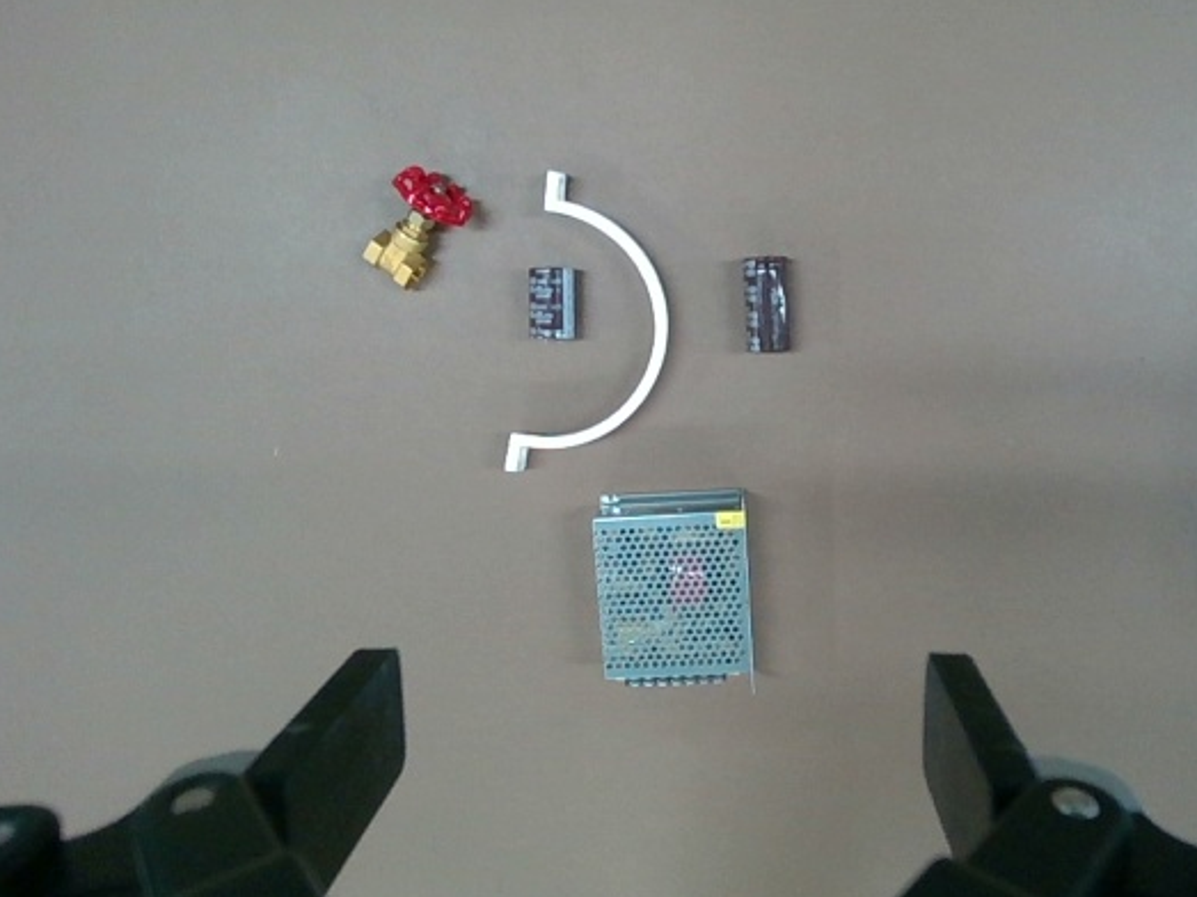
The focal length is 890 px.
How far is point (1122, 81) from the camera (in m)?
0.578
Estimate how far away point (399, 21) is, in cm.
58.1
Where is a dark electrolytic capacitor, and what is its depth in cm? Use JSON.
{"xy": [765, 275], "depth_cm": 57.4}
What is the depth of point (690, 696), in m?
0.622
